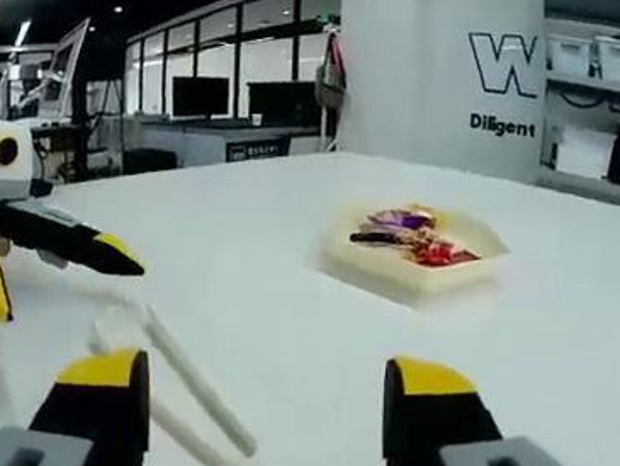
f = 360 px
The depth of point 2,152 is nineteen centimetres.
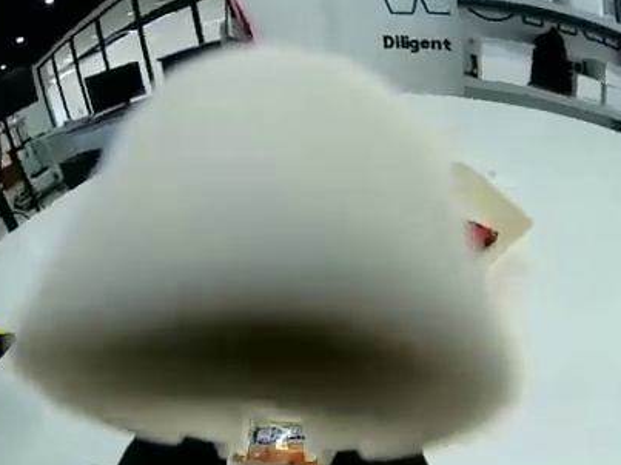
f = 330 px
The depth of the container seen at 483,211 is twenty-five centimetres.
